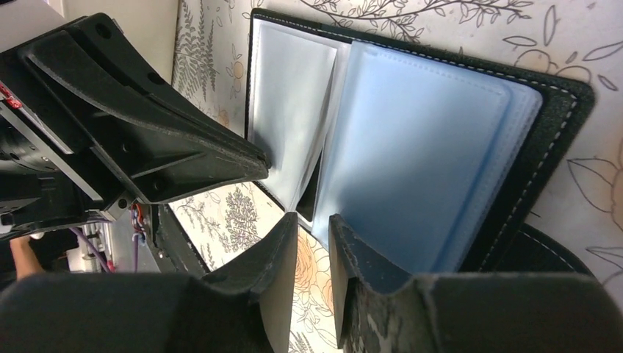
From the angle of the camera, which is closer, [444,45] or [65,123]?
[444,45]

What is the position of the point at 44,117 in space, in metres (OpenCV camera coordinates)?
(-0.130, -0.030, 0.151)

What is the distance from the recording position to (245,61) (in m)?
0.20

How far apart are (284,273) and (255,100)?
119 millimetres

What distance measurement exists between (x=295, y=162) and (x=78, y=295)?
5.51 inches

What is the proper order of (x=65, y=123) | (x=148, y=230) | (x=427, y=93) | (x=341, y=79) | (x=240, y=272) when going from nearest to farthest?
(x=240, y=272) < (x=427, y=93) < (x=341, y=79) < (x=65, y=123) < (x=148, y=230)

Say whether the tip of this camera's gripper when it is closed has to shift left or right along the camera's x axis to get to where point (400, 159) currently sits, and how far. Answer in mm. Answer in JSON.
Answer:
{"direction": "right", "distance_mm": 32}

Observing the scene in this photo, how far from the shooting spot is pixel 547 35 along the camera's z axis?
0.281 ft

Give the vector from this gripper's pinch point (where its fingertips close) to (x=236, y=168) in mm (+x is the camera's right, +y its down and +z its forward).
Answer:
(-44, -25, 32)

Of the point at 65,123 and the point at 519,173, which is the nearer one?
the point at 519,173

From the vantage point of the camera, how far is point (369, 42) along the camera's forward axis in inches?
5.03

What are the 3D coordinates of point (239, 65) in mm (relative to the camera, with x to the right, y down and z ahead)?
(-50, -75, 208)

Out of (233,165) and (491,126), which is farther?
(233,165)

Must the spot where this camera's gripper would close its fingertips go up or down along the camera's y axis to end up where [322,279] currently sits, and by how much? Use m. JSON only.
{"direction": "down", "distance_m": 0.037}

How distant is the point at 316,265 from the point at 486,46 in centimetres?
13.3

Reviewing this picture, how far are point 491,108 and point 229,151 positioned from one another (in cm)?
12.8

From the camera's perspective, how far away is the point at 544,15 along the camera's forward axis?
86 mm

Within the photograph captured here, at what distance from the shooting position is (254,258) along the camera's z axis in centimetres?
9.0

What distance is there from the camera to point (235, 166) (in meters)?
0.18

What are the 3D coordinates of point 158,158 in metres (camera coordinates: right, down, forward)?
(-0.092, -0.013, 0.186)

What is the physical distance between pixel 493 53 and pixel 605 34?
0.084 ft

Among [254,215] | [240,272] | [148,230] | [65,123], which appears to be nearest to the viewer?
[240,272]

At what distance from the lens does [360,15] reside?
131mm

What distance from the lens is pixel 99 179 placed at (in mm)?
185

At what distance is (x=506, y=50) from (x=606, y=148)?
3.8cm

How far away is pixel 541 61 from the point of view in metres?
0.09

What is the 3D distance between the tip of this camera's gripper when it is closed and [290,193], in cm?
3.5
